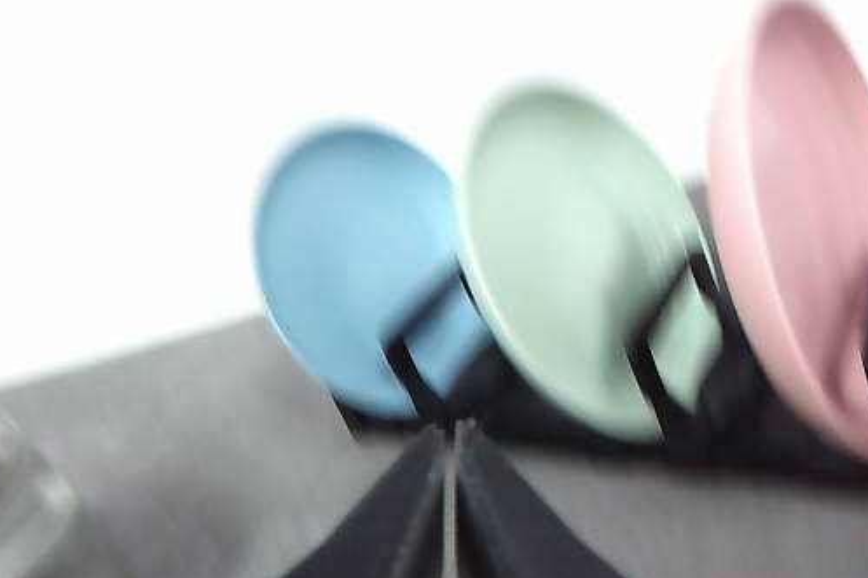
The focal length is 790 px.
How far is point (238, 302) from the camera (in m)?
0.88
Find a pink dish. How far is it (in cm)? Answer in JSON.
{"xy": [809, 210], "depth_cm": 39.2}
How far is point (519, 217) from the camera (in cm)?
42.7
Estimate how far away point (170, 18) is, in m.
0.75
